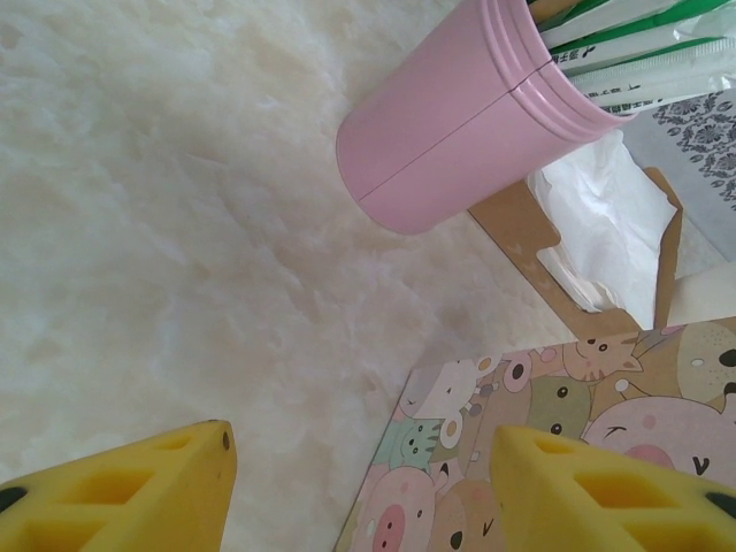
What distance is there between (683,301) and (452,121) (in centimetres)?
33.6

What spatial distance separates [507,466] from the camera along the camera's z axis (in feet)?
0.279

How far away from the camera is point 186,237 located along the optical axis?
24.5cm

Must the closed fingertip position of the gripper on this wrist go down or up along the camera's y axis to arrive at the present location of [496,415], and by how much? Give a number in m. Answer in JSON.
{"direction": "down", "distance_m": 0.031}

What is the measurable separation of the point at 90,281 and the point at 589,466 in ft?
0.723

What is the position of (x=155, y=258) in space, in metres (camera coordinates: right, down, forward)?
(-0.106, -0.011, 0.233)

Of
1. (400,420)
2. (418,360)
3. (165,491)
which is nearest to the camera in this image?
(165,491)

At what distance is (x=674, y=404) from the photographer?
155 mm

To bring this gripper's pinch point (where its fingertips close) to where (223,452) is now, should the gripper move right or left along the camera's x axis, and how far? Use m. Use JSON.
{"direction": "left", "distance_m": 0.027}

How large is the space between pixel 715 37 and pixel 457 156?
0.117 meters

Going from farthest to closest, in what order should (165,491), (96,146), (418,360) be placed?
(418,360)
(96,146)
(165,491)

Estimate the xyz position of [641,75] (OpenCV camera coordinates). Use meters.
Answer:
(0.114, -0.083, 0.182)

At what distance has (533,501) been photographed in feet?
0.240

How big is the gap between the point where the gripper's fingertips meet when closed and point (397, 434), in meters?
0.188

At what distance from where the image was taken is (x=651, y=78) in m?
0.180

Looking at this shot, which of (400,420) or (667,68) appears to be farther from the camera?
(400,420)

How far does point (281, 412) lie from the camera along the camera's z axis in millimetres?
248

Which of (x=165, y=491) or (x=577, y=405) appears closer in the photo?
(x=165, y=491)

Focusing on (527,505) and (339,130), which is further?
(339,130)

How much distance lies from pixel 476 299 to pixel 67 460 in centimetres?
28.1

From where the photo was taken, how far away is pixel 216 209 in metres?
0.258

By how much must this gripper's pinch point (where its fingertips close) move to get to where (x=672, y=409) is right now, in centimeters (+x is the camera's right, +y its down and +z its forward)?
(10.6, 1.0, 6.0)

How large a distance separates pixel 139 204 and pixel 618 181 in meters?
0.426

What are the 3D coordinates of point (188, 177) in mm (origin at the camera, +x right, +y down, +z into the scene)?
(-97, -58, 254)

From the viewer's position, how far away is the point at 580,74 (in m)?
0.196

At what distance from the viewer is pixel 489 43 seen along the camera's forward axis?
20.5 centimetres

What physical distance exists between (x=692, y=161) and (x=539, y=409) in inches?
23.79
